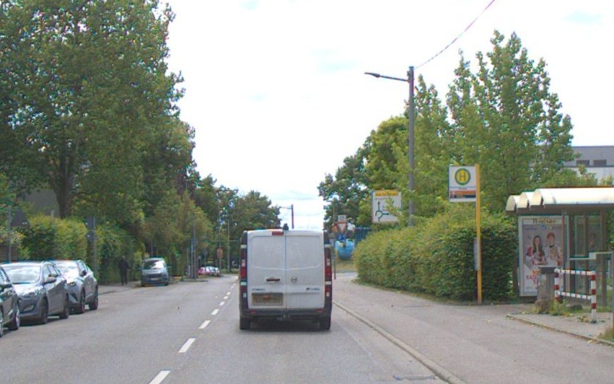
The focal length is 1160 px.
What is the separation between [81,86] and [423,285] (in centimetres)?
4554

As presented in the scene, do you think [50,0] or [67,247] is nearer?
[67,247]

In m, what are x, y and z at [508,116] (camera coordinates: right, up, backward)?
(6.20, 2.21, -35.96)

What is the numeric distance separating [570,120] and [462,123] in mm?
8567

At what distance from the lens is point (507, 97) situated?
3559 cm

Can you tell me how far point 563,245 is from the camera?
100 ft

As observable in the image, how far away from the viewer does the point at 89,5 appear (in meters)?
78.4

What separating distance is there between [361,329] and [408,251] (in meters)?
19.0

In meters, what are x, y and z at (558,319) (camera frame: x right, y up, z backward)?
(4.89, -2.37, -22.57)

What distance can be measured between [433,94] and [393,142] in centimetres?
1193

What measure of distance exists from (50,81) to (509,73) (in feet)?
162

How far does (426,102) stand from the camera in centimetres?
5311

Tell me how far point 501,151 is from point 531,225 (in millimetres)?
5832

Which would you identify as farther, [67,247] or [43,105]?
[43,105]

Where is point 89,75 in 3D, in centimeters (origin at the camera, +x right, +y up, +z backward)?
(-1446, 737, -7818)

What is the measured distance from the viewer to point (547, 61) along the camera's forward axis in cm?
3607

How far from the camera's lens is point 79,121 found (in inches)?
3011

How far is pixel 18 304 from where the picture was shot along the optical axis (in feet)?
85.0

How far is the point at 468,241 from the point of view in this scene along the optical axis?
31.6 metres

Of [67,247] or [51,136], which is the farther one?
[51,136]

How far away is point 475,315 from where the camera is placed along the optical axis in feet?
83.9
